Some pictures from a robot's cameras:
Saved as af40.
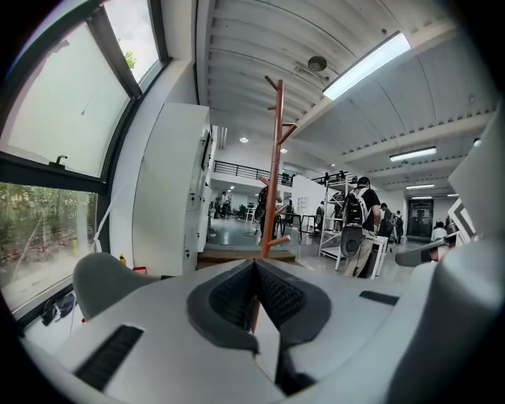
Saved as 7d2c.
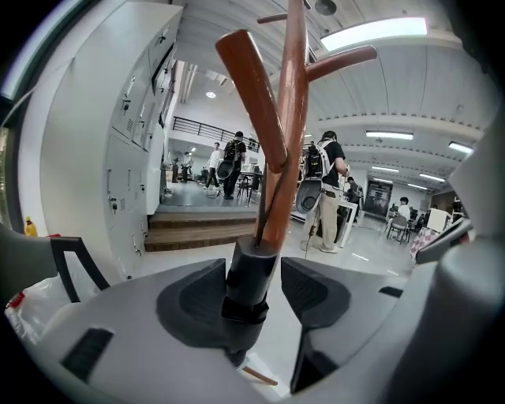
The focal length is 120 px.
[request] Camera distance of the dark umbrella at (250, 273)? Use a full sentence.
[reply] Relative to the camera, the dark umbrella at (250, 273) sits at a depth of 0.08 metres.
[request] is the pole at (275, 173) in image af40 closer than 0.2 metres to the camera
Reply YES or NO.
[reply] NO
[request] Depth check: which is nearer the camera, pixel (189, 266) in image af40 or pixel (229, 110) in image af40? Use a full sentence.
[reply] Between pixel (189, 266) in image af40 and pixel (229, 110) in image af40, the lens is nearest to pixel (189, 266) in image af40.
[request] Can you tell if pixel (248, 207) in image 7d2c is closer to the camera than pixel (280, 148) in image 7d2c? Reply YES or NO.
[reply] NO
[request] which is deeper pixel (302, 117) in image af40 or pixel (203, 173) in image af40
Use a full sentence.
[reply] From the camera's viewpoint, the farther of pixel (302, 117) in image af40 and pixel (203, 173) in image af40 is pixel (302, 117) in image af40.
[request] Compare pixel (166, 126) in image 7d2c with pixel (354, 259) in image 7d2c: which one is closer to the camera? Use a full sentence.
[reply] Weighing pixel (166, 126) in image 7d2c against pixel (354, 259) in image 7d2c for camera distance, the nearer is pixel (354, 259) in image 7d2c.
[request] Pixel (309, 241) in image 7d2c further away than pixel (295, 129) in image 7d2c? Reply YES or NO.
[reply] YES
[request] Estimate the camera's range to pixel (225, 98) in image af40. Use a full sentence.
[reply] The range from the camera to pixel (225, 98) in image af40 is 1.70 metres.
